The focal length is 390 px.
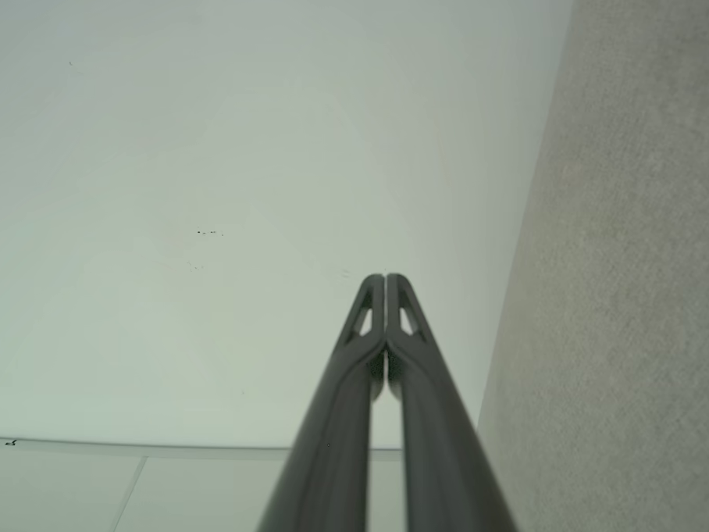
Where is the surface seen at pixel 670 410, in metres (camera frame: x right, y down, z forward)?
(0.158, 0.073, 0.175)

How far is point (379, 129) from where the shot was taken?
22.32 inches

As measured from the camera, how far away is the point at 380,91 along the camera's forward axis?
0.54m

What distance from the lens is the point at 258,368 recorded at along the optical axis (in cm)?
85.4

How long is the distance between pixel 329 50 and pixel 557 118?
34.0cm

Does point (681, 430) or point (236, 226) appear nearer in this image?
point (681, 430)

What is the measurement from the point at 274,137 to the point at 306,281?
27.2 centimetres

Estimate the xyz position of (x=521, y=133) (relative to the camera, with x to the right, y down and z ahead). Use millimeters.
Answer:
(249, -199, 547)

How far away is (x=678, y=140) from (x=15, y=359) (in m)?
1.26

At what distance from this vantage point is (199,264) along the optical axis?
0.73 meters

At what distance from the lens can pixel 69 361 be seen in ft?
3.03

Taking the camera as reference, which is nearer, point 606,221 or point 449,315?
point 606,221

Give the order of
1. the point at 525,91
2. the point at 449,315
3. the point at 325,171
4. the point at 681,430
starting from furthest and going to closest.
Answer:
the point at 449,315, the point at 325,171, the point at 525,91, the point at 681,430

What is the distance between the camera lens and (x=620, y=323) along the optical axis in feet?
0.70

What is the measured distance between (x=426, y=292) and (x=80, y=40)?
66.6 centimetres

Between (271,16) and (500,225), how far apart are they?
466 mm

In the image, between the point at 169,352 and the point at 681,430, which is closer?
the point at 681,430

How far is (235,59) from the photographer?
1.751ft

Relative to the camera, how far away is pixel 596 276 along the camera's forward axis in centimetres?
23.9

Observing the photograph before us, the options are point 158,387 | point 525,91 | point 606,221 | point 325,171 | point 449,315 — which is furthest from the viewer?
point 158,387

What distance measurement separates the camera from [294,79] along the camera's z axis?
0.54m

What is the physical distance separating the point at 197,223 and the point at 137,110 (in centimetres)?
19.6

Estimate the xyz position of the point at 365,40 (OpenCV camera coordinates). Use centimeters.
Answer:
(1.4, -30.4, 50.3)
